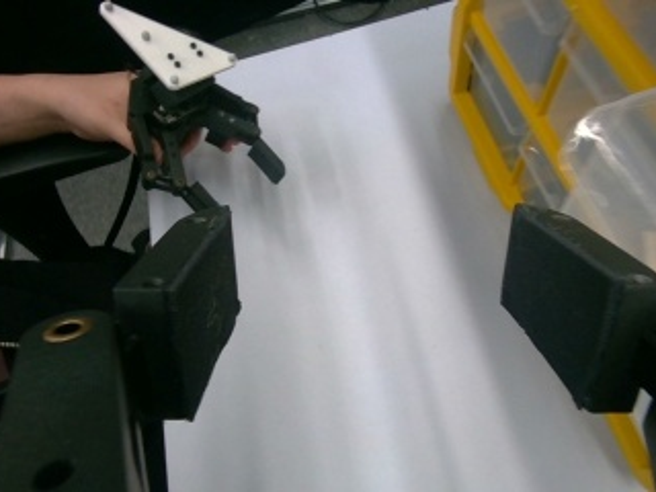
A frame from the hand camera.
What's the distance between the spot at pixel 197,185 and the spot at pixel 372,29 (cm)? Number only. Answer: 34.1
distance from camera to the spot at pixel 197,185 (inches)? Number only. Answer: 14.1
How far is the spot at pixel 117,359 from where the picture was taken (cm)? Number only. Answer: 6.5
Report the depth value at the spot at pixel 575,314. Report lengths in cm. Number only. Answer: 8.0
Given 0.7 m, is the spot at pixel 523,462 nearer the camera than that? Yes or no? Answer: yes
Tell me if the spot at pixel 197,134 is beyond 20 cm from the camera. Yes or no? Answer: yes
